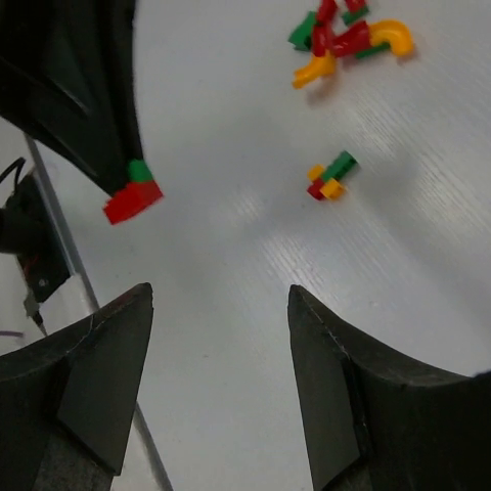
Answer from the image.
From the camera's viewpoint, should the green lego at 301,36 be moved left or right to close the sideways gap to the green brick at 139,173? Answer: left
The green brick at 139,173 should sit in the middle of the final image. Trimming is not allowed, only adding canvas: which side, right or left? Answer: left
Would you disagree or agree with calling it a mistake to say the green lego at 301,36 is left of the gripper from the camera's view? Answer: agree
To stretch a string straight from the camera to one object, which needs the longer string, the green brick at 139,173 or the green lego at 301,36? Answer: the green lego
